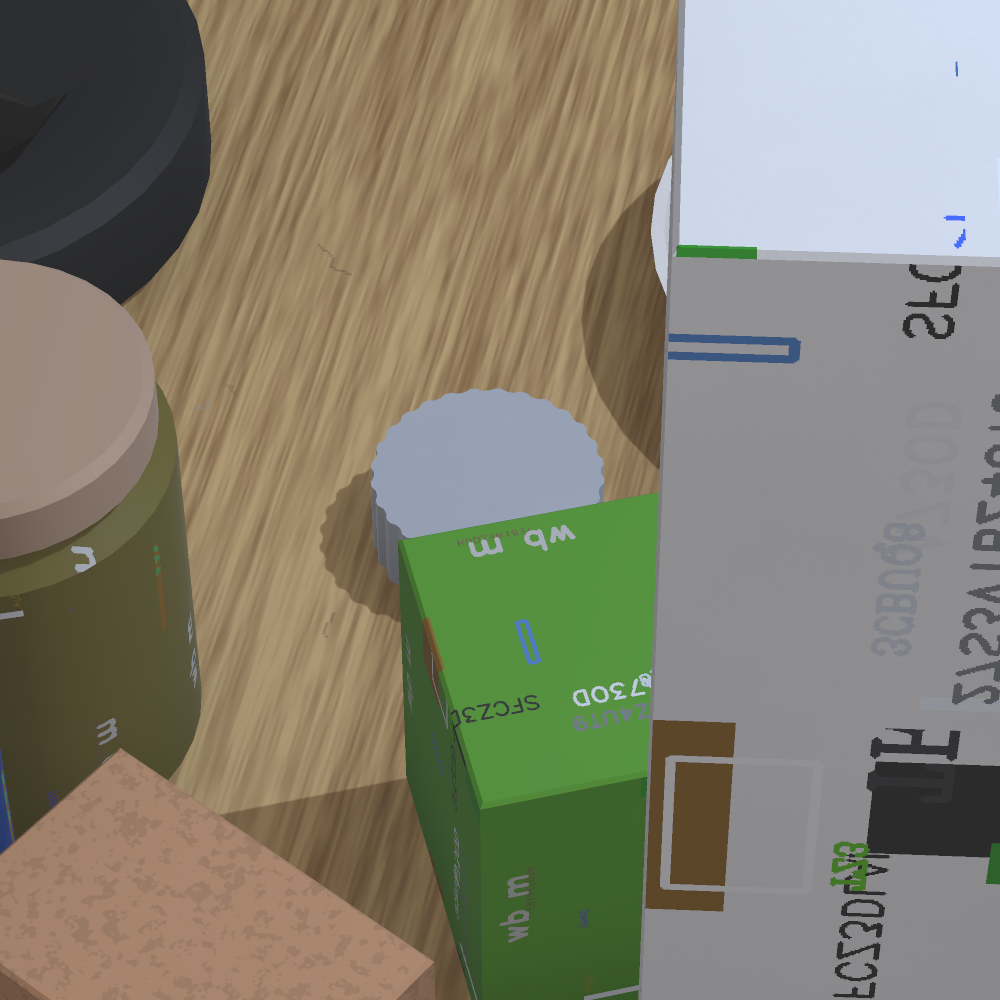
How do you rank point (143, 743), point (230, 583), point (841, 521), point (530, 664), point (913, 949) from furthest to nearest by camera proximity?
point (230, 583), point (143, 743), point (530, 664), point (913, 949), point (841, 521)

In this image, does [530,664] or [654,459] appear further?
[654,459]

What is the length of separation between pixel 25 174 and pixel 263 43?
0.103 meters

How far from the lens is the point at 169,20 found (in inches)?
35.08

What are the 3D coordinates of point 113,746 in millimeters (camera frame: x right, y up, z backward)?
(-76, -49, -753)

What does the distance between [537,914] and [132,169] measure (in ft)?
0.744

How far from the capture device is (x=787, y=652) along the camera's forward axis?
497 mm

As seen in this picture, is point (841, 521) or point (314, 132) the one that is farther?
point (314, 132)

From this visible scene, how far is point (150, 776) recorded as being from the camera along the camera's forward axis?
2.175 ft

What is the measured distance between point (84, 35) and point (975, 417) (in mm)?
407

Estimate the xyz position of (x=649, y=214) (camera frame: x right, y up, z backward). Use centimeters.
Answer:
(3.5, 6.7, -89.7)

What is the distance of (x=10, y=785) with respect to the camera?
2.460ft

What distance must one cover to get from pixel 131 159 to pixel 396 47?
10.3cm

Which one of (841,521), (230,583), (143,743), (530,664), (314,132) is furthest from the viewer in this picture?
(314,132)

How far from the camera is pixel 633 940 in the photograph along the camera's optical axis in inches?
28.68

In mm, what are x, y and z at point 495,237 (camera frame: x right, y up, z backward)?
(-1, 61, -892)

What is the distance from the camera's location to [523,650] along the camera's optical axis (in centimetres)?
71.0

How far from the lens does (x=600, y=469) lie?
0.816 m

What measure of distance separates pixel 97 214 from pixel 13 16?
6.8 cm

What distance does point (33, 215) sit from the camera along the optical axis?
847mm

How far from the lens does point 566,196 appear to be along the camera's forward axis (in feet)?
2.957

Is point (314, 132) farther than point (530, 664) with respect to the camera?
Yes

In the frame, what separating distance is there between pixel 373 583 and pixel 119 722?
0.089 meters
